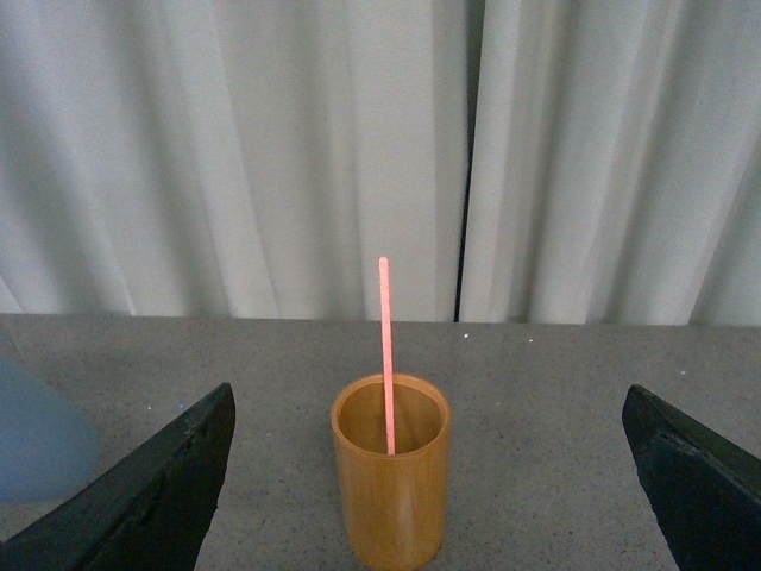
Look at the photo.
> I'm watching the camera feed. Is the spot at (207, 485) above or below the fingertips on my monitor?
The spot at (207, 485) appears below the fingertips in the 2D image.
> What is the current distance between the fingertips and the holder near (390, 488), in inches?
I'd put it at 8.8 inches.
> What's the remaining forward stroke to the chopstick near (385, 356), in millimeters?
About 202 millimeters, forward only.
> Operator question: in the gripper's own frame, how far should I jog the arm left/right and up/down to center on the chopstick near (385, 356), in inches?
It's 0.2 inches left and 5.7 inches down in the gripper's frame.
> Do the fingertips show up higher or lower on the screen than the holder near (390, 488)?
In the picture, the fingertips appear higher than the holder near (390, 488).
